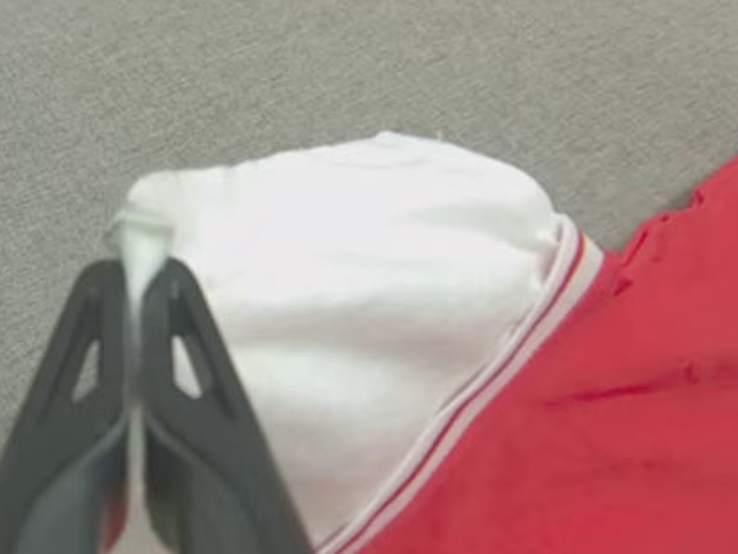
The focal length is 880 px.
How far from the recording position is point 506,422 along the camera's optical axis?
24.8cm

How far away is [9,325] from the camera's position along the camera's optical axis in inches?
8.58

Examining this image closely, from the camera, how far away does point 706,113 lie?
1.168 feet

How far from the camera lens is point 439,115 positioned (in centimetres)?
31.0

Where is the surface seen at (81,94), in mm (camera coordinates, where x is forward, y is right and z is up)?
(267, -90, 59)

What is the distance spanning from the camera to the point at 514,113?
1.058ft

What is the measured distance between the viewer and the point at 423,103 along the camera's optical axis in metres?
0.311

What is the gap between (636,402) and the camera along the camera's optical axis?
0.265 metres

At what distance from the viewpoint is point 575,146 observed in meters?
0.322

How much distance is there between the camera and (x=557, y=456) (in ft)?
0.823

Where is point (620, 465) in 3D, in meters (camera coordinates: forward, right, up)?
(0.256, 0.062, -0.048)
